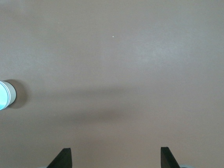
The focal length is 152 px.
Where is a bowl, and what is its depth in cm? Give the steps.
Position in the image: (5, 95)
Edges: (8, 82), (8, 106)
Apparent size = 106 - 82 = 24 px
Real size ≈ 9.0 cm
Depth = focal length * real size / apparent size = 152 * 9.0 / 24 = 57.0 cm
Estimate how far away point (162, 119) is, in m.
0.613
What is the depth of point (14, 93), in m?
0.599
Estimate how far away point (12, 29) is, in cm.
57.1
